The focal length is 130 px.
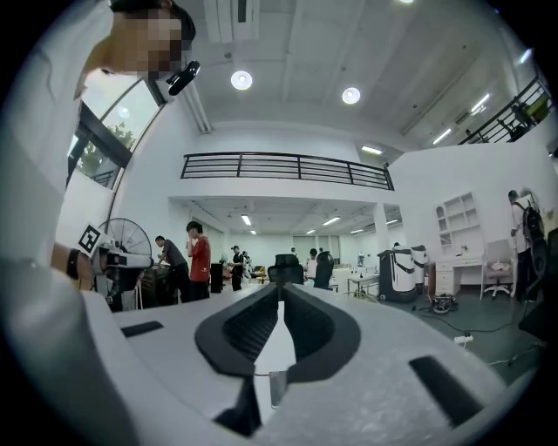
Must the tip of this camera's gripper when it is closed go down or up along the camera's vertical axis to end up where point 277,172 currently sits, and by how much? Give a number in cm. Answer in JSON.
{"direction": "up", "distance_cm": 118.2}

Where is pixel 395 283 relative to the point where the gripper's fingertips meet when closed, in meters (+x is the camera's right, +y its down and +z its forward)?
(2.267, 1.249, 1.817)

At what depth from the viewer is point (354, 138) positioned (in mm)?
3879

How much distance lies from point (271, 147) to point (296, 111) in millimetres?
1767

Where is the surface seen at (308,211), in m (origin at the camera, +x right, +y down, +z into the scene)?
(0.880, -0.206, 4.117)

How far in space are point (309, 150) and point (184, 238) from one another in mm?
4441

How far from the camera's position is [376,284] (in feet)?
8.434

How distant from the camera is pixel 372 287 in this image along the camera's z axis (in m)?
2.884

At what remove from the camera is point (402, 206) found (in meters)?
2.954

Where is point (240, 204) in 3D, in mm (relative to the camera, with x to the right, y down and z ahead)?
(-1189, -395, 3736)

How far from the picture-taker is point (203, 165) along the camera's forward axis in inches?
119.32

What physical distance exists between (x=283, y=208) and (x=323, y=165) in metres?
1.695

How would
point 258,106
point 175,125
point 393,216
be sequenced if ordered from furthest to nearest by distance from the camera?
point 393,216, point 258,106, point 175,125

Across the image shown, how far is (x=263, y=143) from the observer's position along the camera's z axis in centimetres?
344.2

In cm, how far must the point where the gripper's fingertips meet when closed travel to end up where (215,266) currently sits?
499.4

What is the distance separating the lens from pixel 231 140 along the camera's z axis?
3.390 metres

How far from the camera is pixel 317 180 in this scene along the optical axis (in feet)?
9.830

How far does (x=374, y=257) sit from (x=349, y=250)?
1.645 m

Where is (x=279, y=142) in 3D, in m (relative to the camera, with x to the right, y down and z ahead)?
(-0.036, -2.197, 3.508)

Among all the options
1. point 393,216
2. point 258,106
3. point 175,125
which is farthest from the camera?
point 393,216

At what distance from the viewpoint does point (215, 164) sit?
3.090m

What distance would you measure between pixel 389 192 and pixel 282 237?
15.276 ft

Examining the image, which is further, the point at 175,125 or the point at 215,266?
the point at 215,266

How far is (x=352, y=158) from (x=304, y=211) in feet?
7.590

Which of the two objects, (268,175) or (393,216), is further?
(393,216)

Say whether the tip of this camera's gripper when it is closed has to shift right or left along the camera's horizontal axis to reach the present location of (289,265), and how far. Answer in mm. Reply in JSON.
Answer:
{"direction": "right", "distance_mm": 117}
